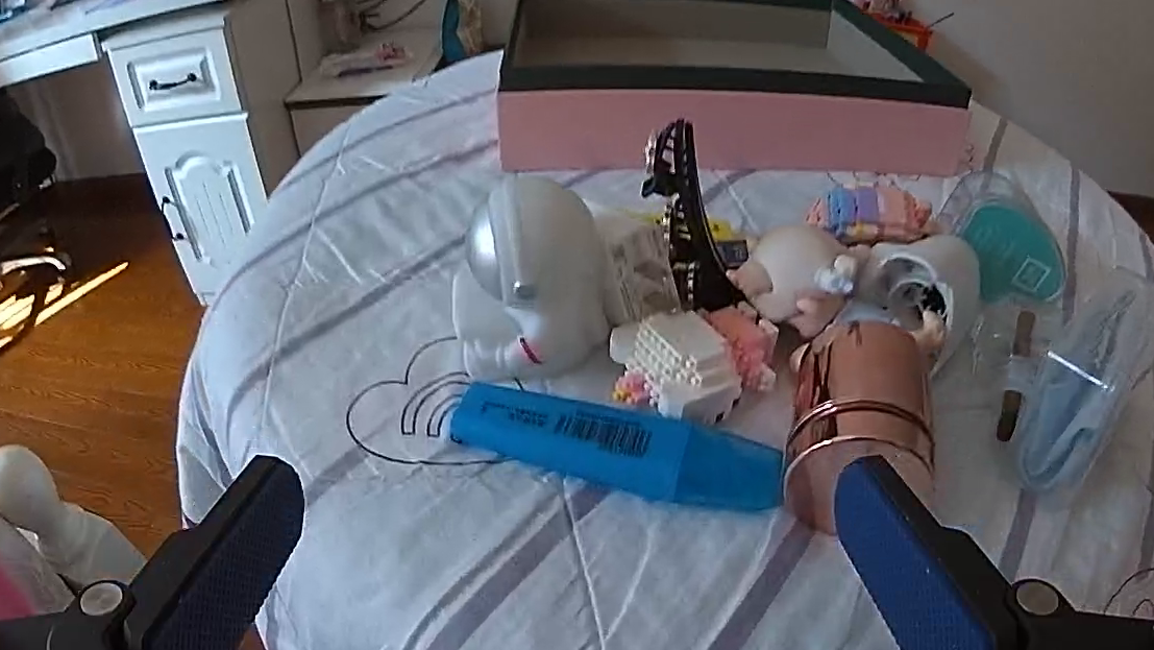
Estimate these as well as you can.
Prompt: After a quarter turn clockwise, is the blue marker at (620, 446) below or above the copper cup at (866, 412)?
Response: above

Prompt: Putting the copper cup at (866, 412) into the spot the blue marker at (620, 446) currently occupies means moving it which way in the image, left or right?
Response: left

